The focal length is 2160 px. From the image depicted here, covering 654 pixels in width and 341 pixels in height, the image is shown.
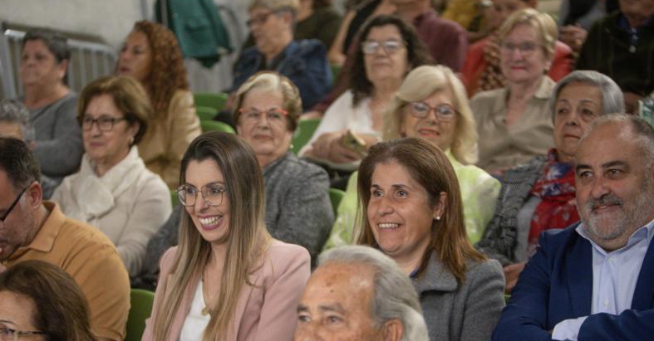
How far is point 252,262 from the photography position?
5.50m

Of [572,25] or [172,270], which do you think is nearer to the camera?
[172,270]

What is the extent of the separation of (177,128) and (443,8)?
457 centimetres

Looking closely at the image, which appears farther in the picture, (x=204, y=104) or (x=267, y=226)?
(x=204, y=104)

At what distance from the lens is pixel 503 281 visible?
5.20 m

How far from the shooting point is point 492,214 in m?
6.74

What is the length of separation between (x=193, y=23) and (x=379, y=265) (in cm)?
794

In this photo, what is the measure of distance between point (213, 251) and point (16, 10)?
6121 millimetres

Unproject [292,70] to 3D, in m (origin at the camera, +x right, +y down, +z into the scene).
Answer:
(-0.16, -0.48, 10.37)

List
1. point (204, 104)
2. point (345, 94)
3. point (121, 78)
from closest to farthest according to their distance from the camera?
point (121, 78)
point (345, 94)
point (204, 104)

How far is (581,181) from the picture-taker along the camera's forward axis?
17.3 feet

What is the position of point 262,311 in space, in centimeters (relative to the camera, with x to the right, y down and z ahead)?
(-16, 35, 540)

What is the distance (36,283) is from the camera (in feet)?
17.2

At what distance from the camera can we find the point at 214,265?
568cm

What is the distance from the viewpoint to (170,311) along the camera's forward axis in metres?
5.53

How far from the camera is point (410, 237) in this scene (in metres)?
5.33

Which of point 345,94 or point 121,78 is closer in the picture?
point 121,78

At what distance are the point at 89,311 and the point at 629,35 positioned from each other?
12.8 feet

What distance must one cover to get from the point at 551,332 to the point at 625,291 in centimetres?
20

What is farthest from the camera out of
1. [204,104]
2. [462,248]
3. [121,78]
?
[204,104]

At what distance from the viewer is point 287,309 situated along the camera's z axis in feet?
17.6

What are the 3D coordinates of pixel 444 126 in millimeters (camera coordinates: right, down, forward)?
(387, -146, 7130)

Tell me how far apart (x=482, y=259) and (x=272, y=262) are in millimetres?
560
